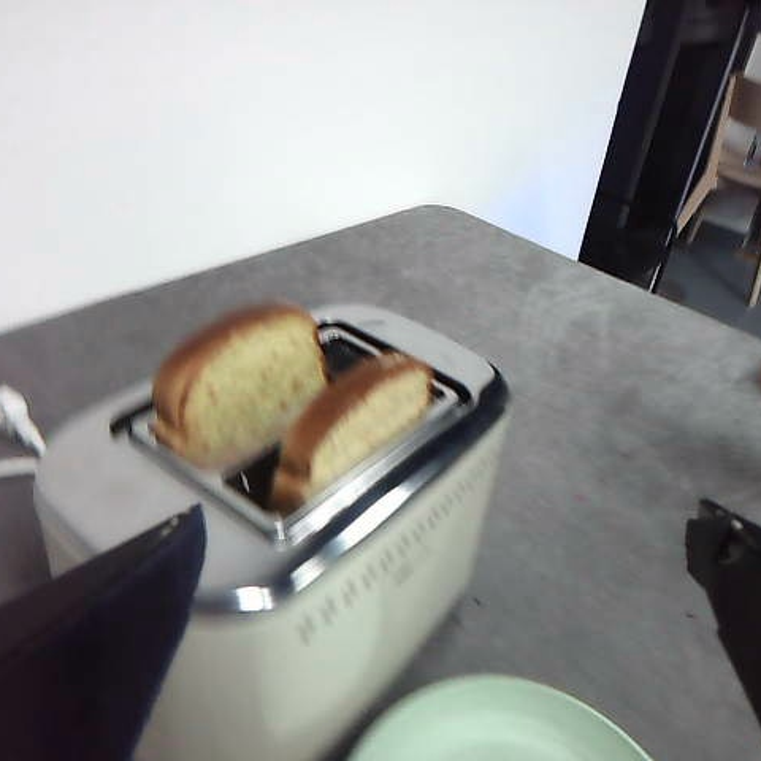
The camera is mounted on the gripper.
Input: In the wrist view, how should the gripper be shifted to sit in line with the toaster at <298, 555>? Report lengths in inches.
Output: 2.6 inches left, 4.3 inches down
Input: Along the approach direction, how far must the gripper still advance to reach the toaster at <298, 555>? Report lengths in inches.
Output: roughly 6.0 inches
